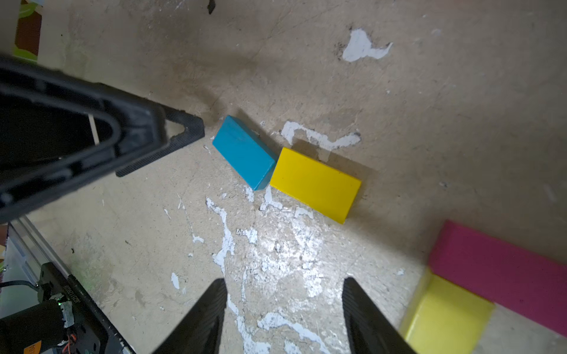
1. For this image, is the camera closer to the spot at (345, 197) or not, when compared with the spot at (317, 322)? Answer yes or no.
yes
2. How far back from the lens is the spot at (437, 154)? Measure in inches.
about 4.8 inches
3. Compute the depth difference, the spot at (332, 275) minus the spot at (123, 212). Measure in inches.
about -4.4 inches
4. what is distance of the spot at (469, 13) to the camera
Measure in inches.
about 4.6 inches
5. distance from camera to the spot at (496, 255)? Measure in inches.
about 4.0 inches
